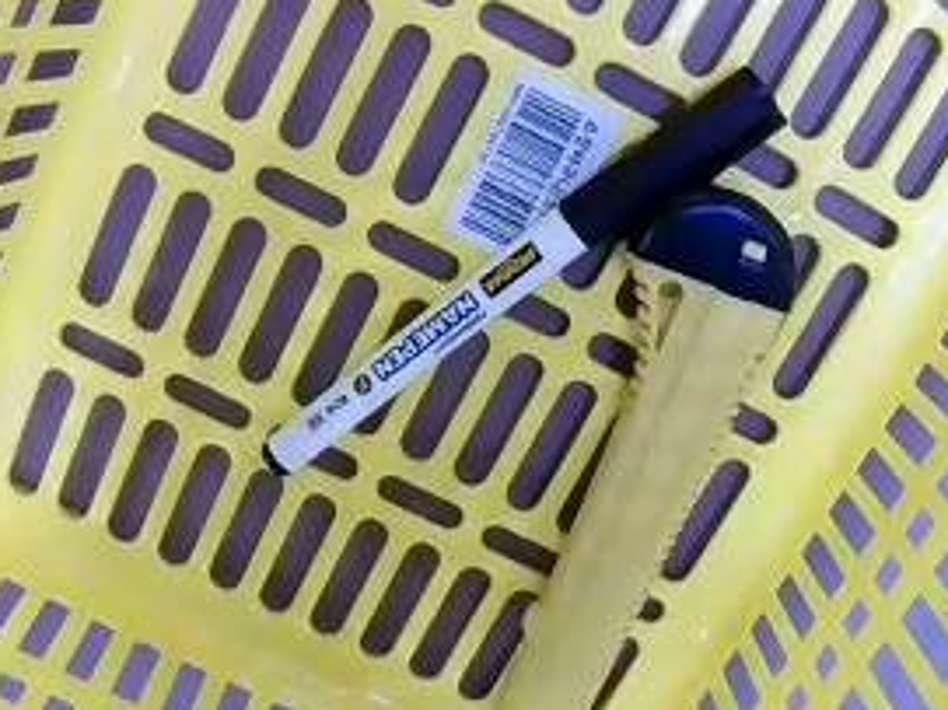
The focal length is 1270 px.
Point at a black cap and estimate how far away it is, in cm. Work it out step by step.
Position in the image: (701, 138)
Opposite edges: (577, 233), (767, 91)
Apparent size = √((767 - 577)² + (233 - 91)²) = 237 px
Physical size ≈ 5.0 cm
Distance = focal length × physical size / apparent size = 1270 × 5.0 / 237 = 26.8 cm
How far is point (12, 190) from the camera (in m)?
0.244
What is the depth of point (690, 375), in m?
0.273
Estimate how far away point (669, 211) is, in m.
0.258
